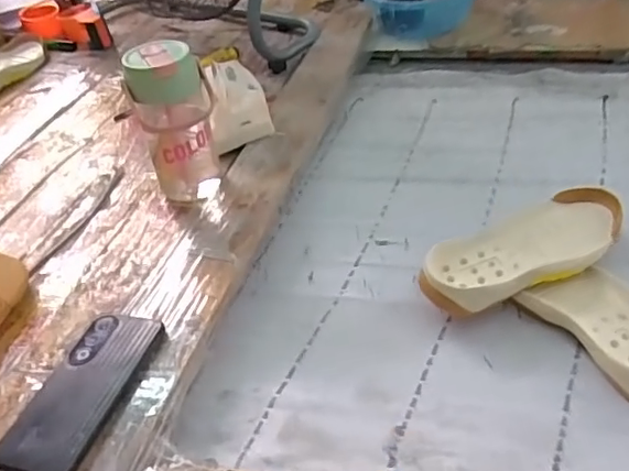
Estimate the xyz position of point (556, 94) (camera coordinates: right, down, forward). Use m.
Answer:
(0.390, -0.228, 0.988)

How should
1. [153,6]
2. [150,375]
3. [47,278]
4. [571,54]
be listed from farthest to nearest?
[153,6] > [571,54] > [47,278] > [150,375]

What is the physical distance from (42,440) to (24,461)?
0.019 metres

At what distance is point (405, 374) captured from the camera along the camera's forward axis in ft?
1.959

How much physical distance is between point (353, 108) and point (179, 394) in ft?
2.057

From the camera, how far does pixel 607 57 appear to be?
3.497 ft

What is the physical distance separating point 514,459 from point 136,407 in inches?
12.71

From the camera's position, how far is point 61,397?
53.6 cm

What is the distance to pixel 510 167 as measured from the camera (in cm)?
84.1

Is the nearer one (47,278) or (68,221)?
(47,278)

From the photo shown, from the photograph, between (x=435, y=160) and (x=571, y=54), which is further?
(x=571, y=54)

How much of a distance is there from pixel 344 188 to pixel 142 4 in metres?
0.764

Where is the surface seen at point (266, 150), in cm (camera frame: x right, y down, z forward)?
(-6.6, -11.7, 84.9)

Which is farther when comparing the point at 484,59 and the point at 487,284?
the point at 484,59

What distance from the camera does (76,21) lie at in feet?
4.129

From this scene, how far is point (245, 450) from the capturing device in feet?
1.794

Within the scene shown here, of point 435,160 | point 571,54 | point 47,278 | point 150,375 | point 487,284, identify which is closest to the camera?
point 150,375

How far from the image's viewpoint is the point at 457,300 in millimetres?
610

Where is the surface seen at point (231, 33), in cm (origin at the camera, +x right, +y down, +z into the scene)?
(-16.5, -40.4, 123.7)

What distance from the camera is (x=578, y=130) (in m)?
0.895

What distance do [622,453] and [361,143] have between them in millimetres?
577

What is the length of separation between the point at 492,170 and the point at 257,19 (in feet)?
1.472

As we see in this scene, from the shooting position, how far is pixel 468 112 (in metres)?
0.986
